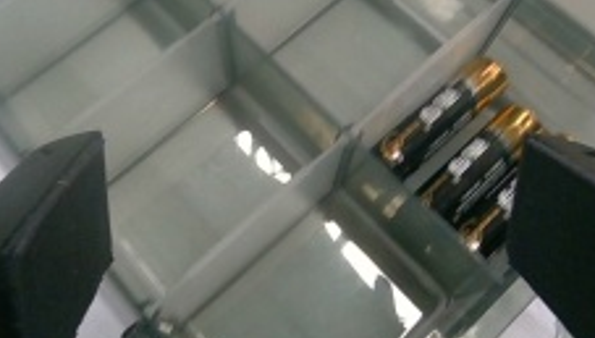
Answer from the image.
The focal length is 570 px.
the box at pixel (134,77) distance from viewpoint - 14 cm.
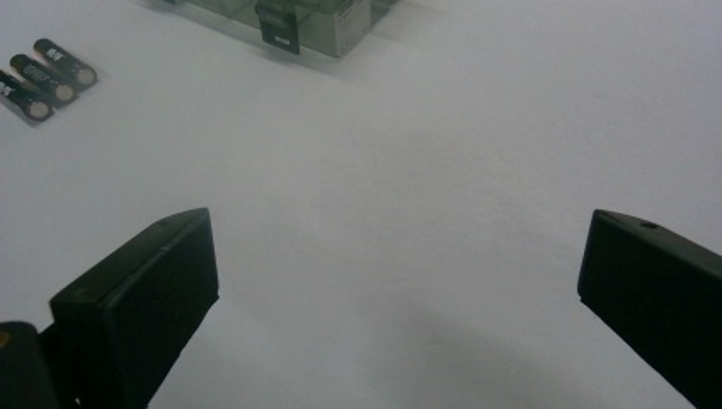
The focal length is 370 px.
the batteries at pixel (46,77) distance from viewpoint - 22 cm.
